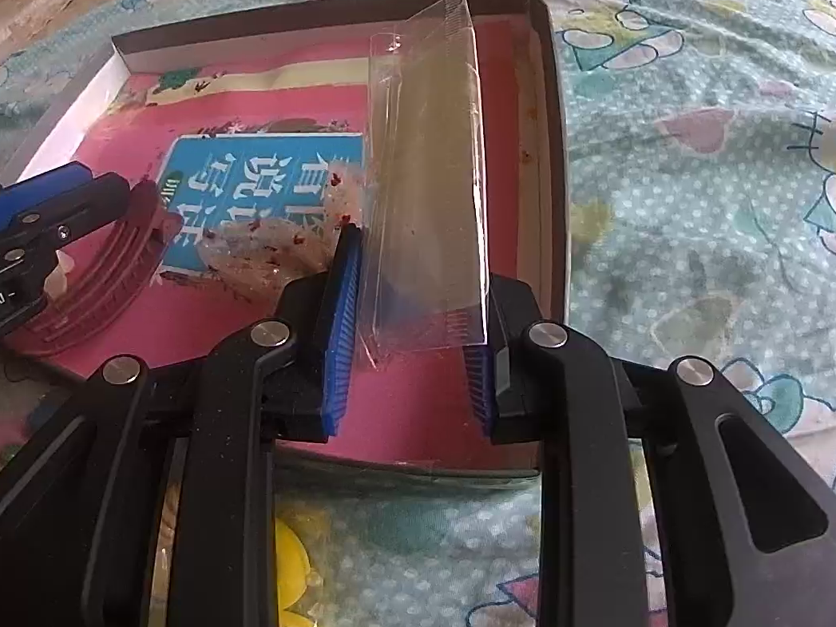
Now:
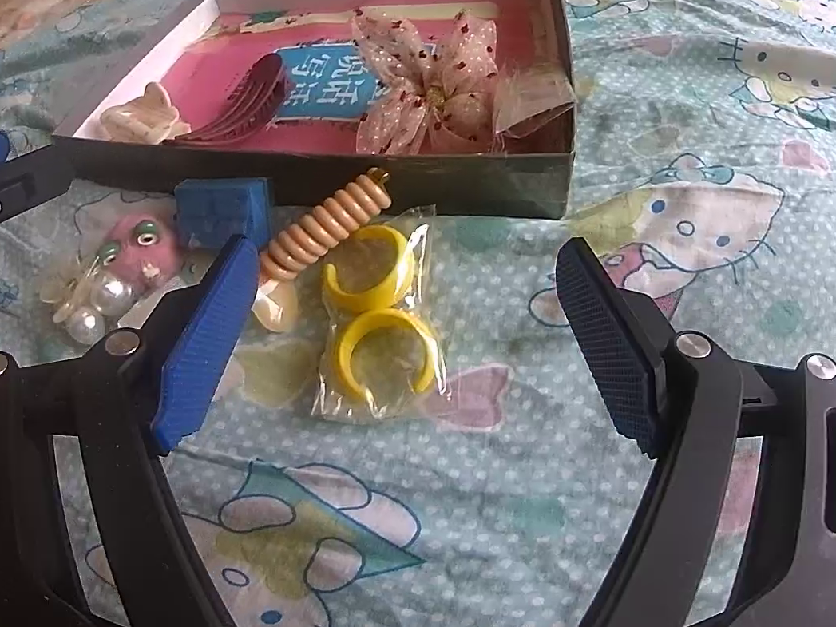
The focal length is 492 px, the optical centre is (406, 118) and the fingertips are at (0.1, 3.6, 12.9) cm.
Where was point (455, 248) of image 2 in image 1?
[367, 545]
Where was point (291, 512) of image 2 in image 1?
out of view
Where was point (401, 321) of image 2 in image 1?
out of view
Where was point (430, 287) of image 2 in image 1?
[336, 585]
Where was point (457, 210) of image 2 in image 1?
[373, 494]
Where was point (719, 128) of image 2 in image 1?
[788, 294]
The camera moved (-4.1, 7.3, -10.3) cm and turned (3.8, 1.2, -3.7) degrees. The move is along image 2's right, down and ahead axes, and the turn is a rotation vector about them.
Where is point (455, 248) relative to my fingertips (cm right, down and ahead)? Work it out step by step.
In image 1: (367, 545)
Lens distortion: too large to triangulate
Depth by eye ~ 19.4 cm
Right of the camera = (x - centre x) * depth / focal length = (455 - 406) * 19.4 / 492 = 1.9 cm
Down from the camera = (y - centre y) * depth / focal length = (248 - 118) * 19.4 / 492 = 5.1 cm
From the fingertips = (right, down, depth) - fingertips = (1.9, 5.1, 19.4) - (0.1, 3.6, 12.9) = (1.8, 1.5, 6.5) cm
Between the fingers? no
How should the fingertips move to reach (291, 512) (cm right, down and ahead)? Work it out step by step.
In image 1: out of view, so can't triangulate
Depth by eye ~ 12.2 cm
Right of the camera ~ -3.9 cm
Down from the camera ~ 13.2 cm
From the fingertips = (right, down, depth) - fingertips = (-3.9, 13.2, 12.2) - (0.1, 3.6, 12.9) = (-4.0, 9.6, -0.7) cm
Between the fingers? no
